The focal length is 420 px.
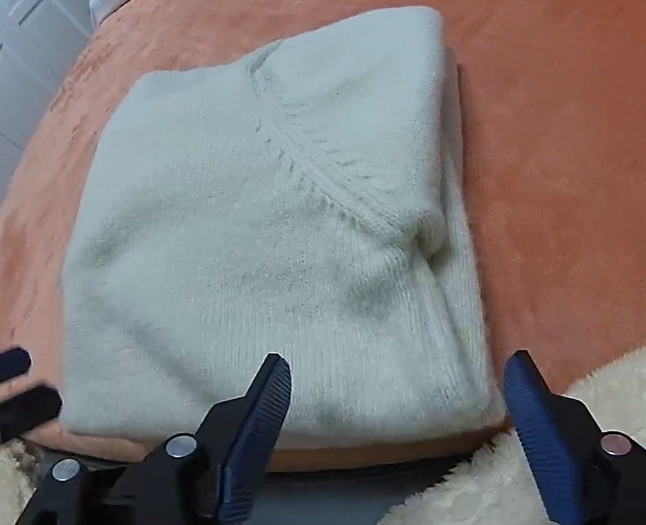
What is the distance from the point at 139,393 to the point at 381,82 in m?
0.18

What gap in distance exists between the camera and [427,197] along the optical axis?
0.468ft

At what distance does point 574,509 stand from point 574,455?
1.2cm

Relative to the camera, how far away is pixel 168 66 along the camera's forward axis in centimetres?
47.3

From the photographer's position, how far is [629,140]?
0.17 meters

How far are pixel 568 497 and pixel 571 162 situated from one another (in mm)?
176

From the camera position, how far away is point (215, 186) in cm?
19.2

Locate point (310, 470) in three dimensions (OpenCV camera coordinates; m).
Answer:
(-0.009, 0.096, 0.181)

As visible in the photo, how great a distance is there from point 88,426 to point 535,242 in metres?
0.25

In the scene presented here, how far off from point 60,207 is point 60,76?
1.46 metres

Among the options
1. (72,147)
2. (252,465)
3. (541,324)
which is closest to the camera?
(252,465)

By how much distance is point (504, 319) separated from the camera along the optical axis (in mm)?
170

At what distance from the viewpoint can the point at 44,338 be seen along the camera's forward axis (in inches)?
13.58

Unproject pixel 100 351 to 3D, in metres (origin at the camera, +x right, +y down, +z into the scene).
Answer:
(-0.121, 0.047, 0.201)

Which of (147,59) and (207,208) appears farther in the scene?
(147,59)

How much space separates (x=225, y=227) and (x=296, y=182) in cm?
3.8

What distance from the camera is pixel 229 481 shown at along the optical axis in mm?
72

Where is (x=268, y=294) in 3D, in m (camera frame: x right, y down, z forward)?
(-0.021, 0.012, 0.164)

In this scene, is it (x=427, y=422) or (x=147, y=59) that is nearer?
(x=427, y=422)

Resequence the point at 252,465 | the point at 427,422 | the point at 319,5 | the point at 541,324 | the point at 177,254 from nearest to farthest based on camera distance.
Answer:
the point at 252,465
the point at 427,422
the point at 541,324
the point at 177,254
the point at 319,5

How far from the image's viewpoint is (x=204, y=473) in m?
0.07

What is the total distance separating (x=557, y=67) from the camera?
20.9 centimetres

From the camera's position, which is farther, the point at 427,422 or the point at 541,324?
the point at 541,324
